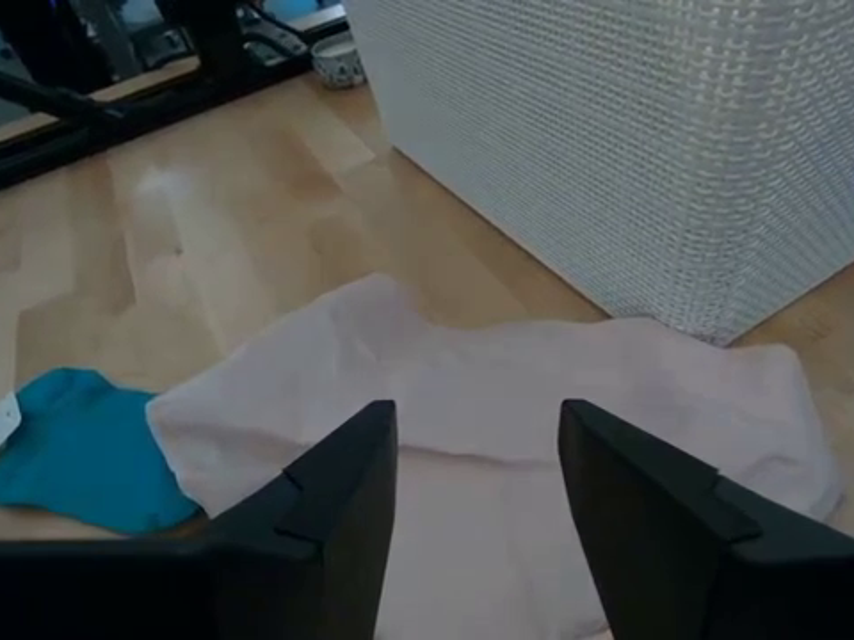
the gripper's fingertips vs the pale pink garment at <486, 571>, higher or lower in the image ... Higher.
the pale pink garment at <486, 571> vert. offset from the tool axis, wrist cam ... Down 13 centimeters.
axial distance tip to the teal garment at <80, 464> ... 17 centimeters.
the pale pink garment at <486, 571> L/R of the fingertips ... Right.
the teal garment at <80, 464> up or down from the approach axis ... Down.
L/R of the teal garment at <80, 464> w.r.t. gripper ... Left.
